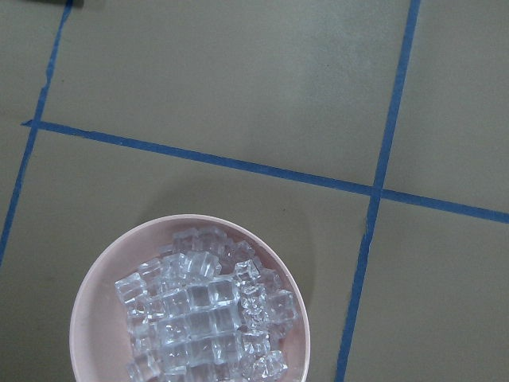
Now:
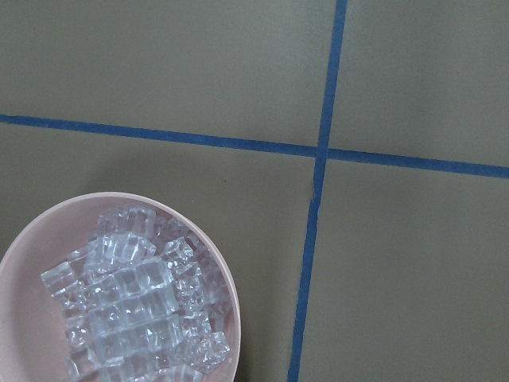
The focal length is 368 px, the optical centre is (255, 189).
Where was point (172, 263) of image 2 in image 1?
[240, 283]
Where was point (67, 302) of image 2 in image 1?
[134, 311]
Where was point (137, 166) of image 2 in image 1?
[203, 189]
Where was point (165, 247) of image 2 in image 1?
[234, 267]
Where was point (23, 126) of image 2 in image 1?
[98, 142]
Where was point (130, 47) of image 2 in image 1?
[206, 80]
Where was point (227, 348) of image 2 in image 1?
[285, 366]
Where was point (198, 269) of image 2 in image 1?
[263, 290]
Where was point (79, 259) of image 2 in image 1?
[150, 272]
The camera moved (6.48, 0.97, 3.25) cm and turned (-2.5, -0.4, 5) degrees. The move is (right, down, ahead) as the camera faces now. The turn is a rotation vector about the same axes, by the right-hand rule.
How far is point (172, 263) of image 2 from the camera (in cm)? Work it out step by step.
Match in image 1: (240, 283)
Lens distortion: small
Without the rotation = (240, 283) rotated by (2.5, 0.4, -5) degrees = (250, 267)
Disparity in x = 250 - 172 = 78 px
Pixels from centre = 250 - 255 = -5 px
Depth = (focal length × move right - pixels from centre × move ahead) / disparity = (368 × 6.48 - (-5) × 3.25) / 78 = (2384.64 - (-16.25)) / 78 = 2400.89 / 78 = 30.8 cm
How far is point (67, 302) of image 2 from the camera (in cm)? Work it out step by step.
Match in image 1: (134, 311)
Lens distortion: small
Without the rotation = (134, 311) rotated by (2.5, 0.4, -5) degrees = (149, 303)
Disparity in x = 149 - 67 = 82 px
Pixels from centre = 149 - 255 = -106 px
Depth = (focal length × move right - pixels from centre × move ahead) / disparity = (368 × 6.48 - (-106) × 3.25) / 82 = (2384.64 - (-344.5)) / 82 = 2729.14 / 82 = 33.3 cm
